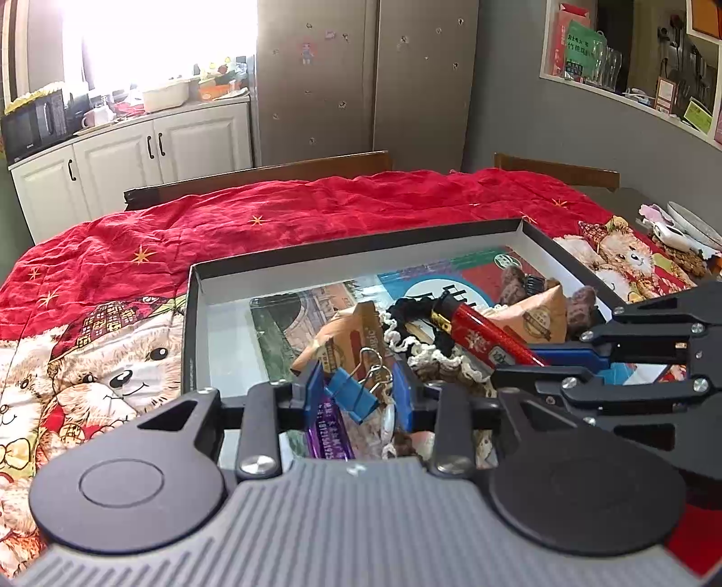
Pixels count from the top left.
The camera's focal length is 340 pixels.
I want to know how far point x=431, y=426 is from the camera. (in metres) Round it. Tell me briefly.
Along the camera's viewing axis, point x=431, y=426 is 0.10 metres out.
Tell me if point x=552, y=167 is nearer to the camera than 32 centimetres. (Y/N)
N.
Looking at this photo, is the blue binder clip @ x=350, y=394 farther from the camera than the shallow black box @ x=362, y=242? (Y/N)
N.
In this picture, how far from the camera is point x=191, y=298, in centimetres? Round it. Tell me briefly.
Point x=191, y=298 lies at roughly 20 centimetres from the camera.
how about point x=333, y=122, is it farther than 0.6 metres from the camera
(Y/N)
Y.
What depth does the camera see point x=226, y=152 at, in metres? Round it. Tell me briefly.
From the viewpoint of this photo, point x=226, y=152 is 1.39 metres away.
